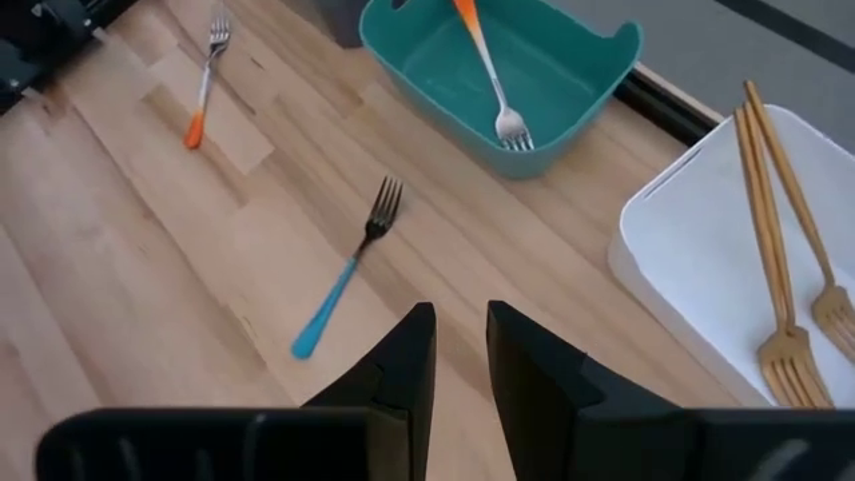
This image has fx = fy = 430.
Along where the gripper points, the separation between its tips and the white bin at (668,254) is twenty-two centimetres.
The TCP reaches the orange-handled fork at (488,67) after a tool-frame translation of five centimetres right, seven centimetres up and thirty-two centimetres forward.
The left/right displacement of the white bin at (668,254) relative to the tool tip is eighteen centimetres right.
